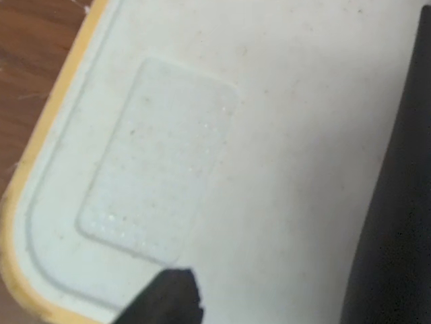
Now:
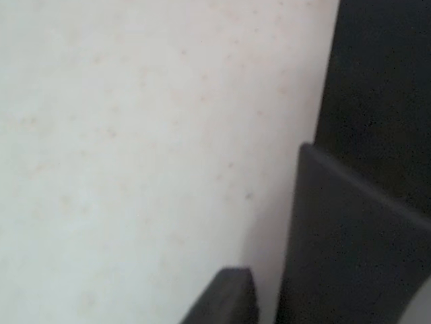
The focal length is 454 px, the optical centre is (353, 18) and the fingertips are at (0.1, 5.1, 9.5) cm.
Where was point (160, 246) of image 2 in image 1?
[296, 28]
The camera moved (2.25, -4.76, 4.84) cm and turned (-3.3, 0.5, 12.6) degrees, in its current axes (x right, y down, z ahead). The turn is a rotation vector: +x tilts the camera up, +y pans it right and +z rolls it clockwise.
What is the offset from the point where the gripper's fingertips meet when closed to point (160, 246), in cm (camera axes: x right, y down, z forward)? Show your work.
In image 1: (296, 28)
Lens distortion: small
Without the rotation = (296, 28) rotated by (3.3, -0.5, -12.6) degrees = (293, 15)
Disparity in y = 15 - 246 = -231 px
Pixels from centre = 15 - 18 = -3 px
Depth = (focal length · move down - pixels from centre · move ahead) / disparity = (454 · (-4.76) - (-3) · 4.84) / (-231) = (-2161.04 - (-14.52)) / (-231) = -2146.52 / (-231) = 9.3 cm
Right of the camera ≈ -4.0 cm
Down from the camera ≈ 4.4 cm
Offset = (right, down, depth) - fingertips = (-4.0, 4.4, 9.3) - (0.1, 5.1, 9.5) = (-4.1, -0.7, -0.2) cm
Between the fingers? maybe
